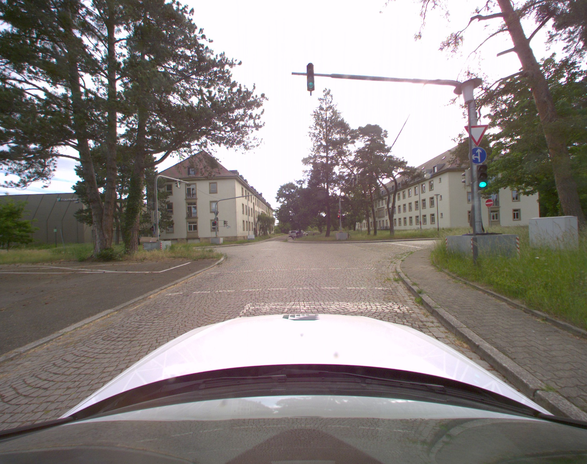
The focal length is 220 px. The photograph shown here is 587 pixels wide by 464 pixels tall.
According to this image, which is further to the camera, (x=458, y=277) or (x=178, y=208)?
(x=178, y=208)

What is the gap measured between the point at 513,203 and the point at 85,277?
58.7m

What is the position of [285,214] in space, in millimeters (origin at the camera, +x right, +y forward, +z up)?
(-2814, 53123, 3947)

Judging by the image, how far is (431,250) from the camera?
8531 millimetres

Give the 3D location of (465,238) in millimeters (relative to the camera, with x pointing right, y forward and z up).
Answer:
(5707, 7486, -267)

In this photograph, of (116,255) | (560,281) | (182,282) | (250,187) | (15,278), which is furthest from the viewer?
(250,187)

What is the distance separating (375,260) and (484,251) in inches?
185

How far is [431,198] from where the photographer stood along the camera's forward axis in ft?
154

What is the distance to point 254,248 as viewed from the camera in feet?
68.9

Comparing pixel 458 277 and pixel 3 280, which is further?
pixel 3 280

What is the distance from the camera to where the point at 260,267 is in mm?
9462

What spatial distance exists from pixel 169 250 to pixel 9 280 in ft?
28.1

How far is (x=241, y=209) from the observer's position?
145 feet

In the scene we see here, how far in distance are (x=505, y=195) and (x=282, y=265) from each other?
51028mm

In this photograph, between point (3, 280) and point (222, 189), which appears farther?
point (222, 189)

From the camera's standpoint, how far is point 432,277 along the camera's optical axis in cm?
638

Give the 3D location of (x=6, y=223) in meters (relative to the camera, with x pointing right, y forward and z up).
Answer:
(-36.62, 27.60, 0.85)

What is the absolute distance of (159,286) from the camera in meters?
6.93

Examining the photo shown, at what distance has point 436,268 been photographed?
25.3ft

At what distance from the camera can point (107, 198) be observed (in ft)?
42.6

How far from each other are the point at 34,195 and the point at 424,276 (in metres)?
63.2

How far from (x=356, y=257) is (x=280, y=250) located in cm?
787

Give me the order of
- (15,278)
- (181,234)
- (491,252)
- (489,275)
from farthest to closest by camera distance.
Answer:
(181,234), (15,278), (491,252), (489,275)
